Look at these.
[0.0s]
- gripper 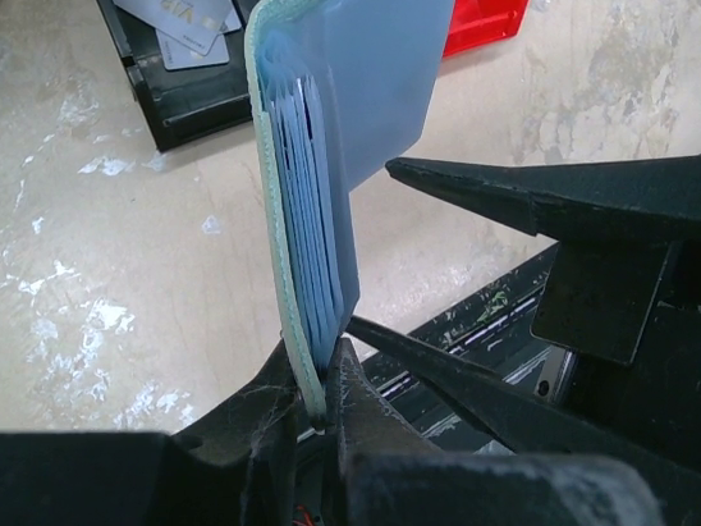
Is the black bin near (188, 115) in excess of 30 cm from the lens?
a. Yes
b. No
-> a
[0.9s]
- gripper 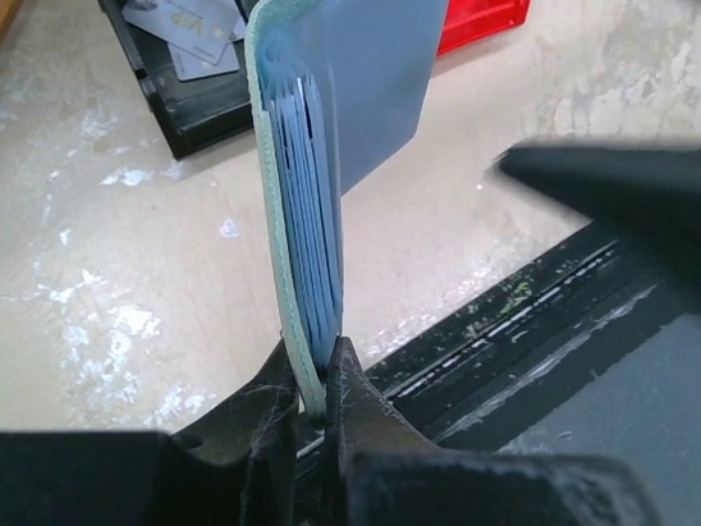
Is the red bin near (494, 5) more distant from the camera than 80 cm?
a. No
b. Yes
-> a
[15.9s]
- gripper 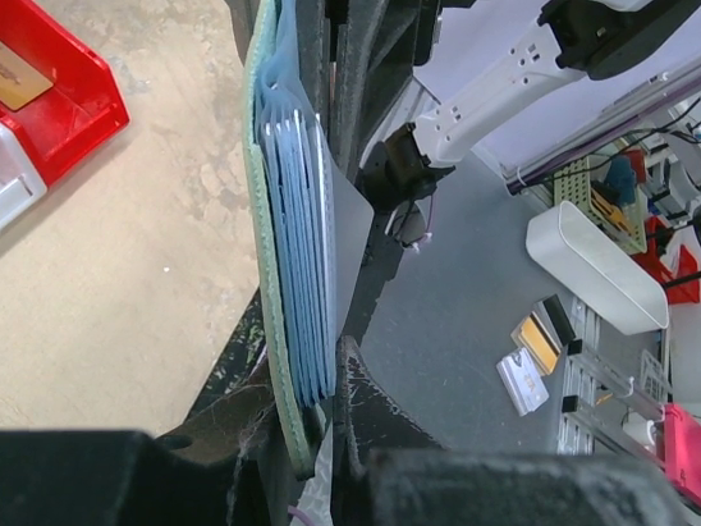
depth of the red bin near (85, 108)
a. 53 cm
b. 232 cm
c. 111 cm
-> a
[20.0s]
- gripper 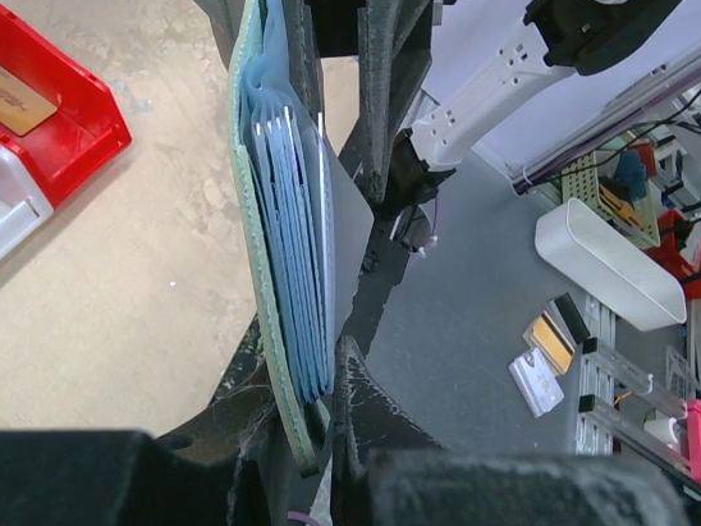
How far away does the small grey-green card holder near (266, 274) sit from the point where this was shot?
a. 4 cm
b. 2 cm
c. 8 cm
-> c
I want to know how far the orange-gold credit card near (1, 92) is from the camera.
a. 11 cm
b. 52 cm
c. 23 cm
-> b
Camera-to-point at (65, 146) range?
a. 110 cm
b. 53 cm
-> b
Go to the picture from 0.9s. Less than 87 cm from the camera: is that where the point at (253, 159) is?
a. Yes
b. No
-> a
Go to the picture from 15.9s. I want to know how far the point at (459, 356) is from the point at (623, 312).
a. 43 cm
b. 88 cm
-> a
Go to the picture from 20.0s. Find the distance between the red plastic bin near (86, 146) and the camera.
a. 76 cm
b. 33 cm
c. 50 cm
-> c
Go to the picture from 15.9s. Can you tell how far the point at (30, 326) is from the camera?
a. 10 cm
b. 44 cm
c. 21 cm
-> b
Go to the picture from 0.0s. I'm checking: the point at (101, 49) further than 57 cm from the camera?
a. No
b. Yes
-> a
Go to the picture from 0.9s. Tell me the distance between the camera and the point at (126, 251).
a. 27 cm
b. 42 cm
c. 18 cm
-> b
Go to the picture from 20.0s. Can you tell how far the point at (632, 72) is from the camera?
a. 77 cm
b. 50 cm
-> a
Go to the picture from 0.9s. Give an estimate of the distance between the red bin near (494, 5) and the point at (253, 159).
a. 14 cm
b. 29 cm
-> b
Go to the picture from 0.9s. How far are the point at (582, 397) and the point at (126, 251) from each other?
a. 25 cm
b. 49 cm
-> b
